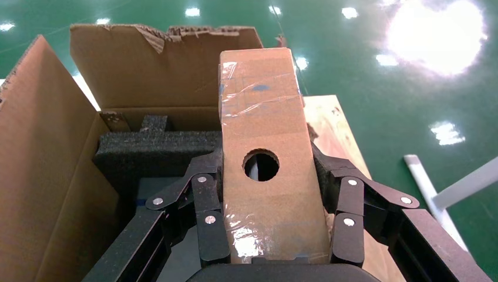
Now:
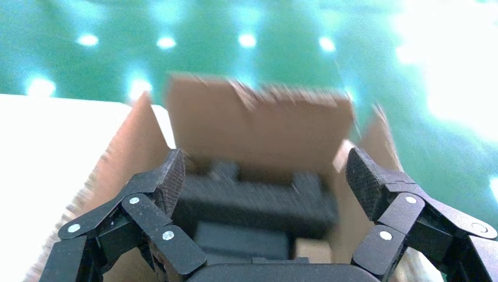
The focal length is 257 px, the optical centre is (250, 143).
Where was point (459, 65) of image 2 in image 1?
[389, 12]
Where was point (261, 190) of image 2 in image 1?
[190, 133]
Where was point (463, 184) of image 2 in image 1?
[399, 119]
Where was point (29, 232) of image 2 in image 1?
out of view
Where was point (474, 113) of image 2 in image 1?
[405, 55]
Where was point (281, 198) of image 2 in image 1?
[210, 137]
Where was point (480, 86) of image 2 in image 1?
[408, 30]
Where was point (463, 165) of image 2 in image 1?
[397, 103]
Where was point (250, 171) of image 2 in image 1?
[182, 120]
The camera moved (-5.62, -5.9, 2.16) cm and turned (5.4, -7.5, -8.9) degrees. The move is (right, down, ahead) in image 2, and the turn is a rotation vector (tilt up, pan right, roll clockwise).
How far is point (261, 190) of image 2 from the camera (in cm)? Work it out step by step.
Same point in image 1: (190, 133)
Lens distortion: small
Corrected for the turn = (190, 133) rotated by (-5.4, 7.5, 8.9) degrees = (225, 151)
Parallax in y = 151 - 190 = -39 px
Pixels from centre = 151 - 143 = 8 px
Depth = (focal length · move down - pixels from centre · move ahead) / parallax = (257 · (-5.9) - 8 · 2.16) / (-39) = (-1516.3 - 17.28) / (-39) = -1533.58 / (-39) = 39.3 cm
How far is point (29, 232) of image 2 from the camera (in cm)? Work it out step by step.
Same point in image 1: out of view, so can't triangulate
Depth ≈ 47.4 cm
